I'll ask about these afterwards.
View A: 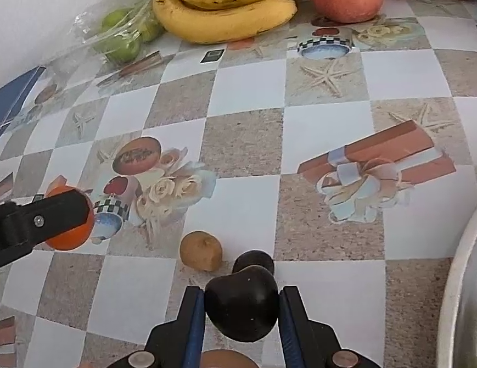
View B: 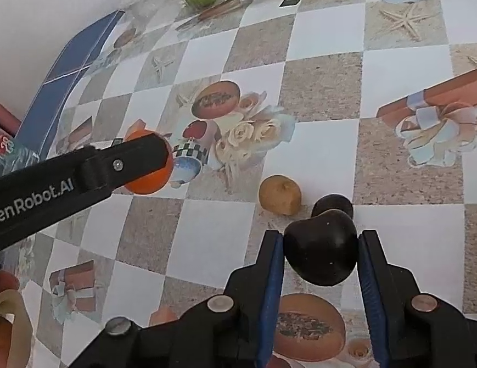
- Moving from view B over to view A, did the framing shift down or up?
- Up.
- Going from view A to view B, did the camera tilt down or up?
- Down.
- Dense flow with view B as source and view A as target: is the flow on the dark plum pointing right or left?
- Left.
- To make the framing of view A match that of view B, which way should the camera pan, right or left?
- Left.
